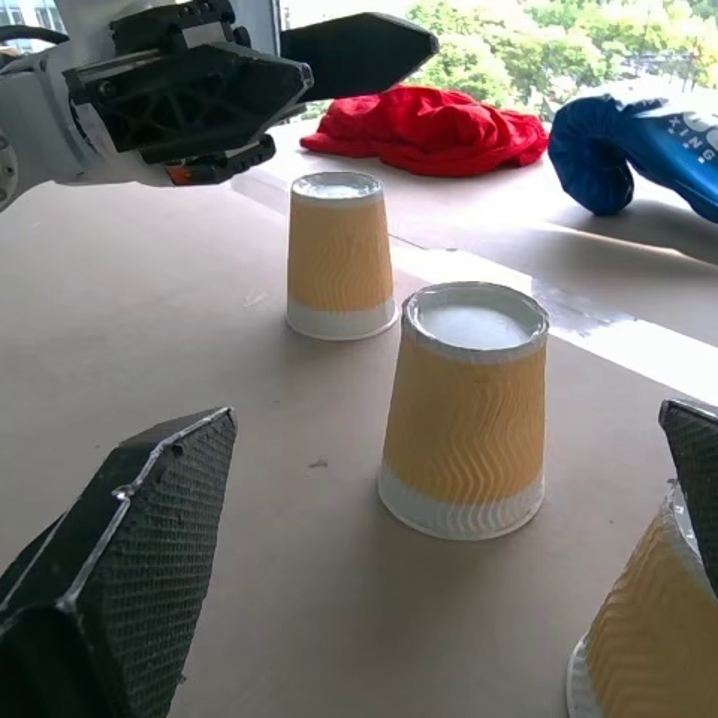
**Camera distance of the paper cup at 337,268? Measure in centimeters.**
34.3 cm

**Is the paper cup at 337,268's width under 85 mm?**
yep

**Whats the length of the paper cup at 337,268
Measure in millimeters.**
100 mm

